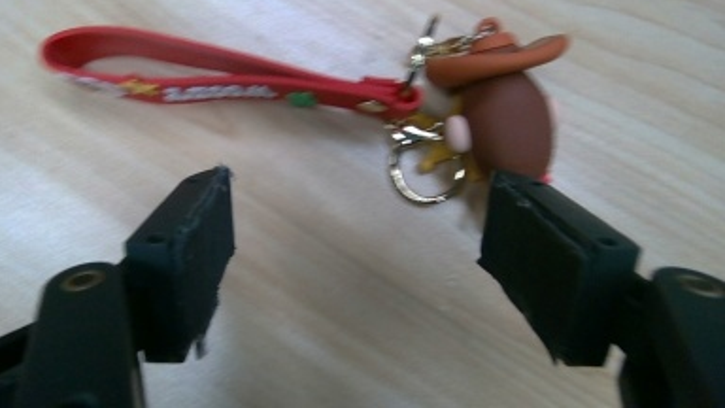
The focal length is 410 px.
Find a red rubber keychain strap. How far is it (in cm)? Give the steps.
Location: (253, 78)
Edges: (44, 46), (402, 116)
Span in the image = sqrt((402 - 44)^2 + (116 - 46)^2) = 365 px
Actual span ≈ 10.5 cm
Depth = focal length * actual span / span in the image = 410 * 10.5 / 365 = 11.8 cm
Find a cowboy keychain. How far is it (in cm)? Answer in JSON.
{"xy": [495, 133], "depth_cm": 11.8}
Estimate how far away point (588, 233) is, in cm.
6.8
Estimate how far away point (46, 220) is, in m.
0.124
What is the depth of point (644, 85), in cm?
14.8
